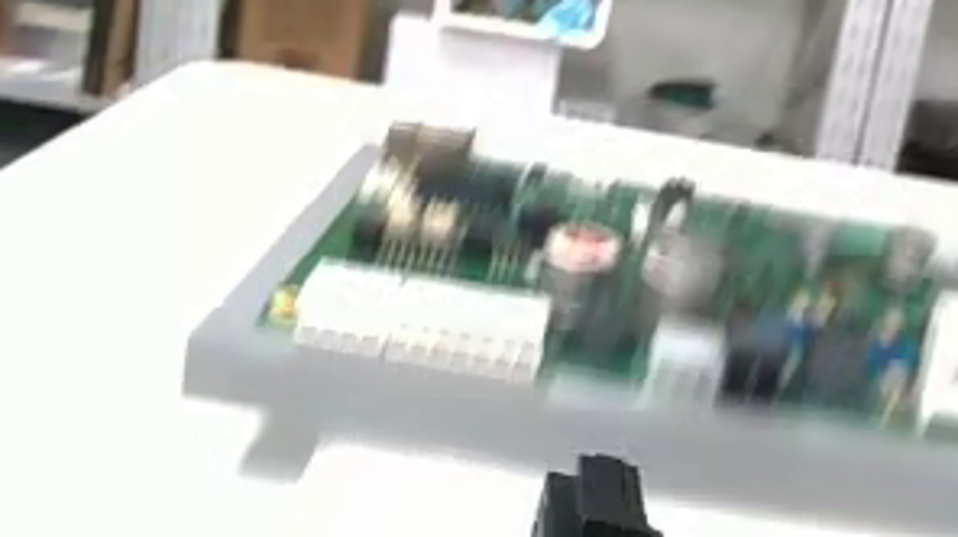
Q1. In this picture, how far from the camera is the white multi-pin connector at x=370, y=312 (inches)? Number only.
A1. 10.4

